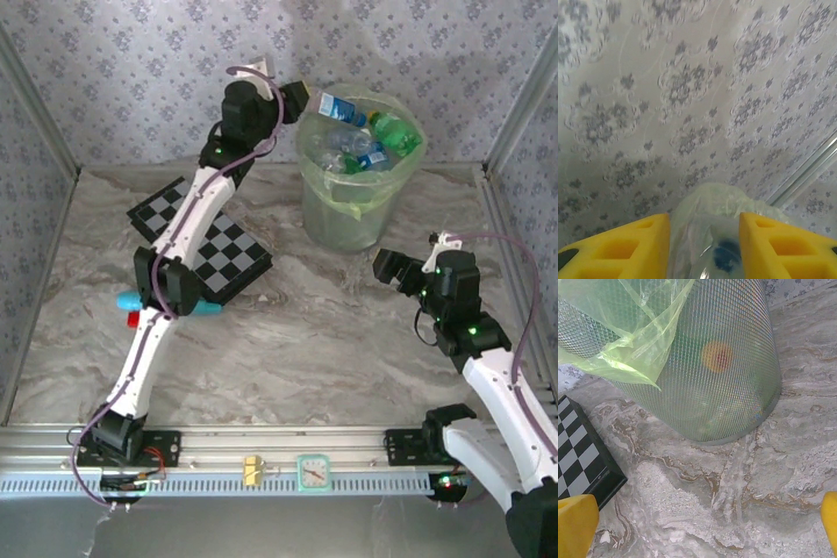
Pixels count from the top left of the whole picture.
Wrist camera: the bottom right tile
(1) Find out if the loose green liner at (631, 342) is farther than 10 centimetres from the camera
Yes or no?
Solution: yes
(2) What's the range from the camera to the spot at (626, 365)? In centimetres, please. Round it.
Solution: The spot at (626, 365) sits 19 centimetres from the camera.
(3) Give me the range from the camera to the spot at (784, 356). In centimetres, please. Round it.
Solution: In this image, the depth of the spot at (784, 356) is roughly 38 centimetres.
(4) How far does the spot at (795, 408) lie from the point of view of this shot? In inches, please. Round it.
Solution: In camera coordinates, the spot at (795, 408) has a depth of 13 inches.
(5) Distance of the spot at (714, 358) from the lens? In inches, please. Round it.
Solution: In this image, the depth of the spot at (714, 358) is roughly 9 inches.
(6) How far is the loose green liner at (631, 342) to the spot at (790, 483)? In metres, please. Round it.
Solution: Taking depth into account, the loose green liner at (631, 342) and the spot at (790, 483) are 0.24 metres apart.
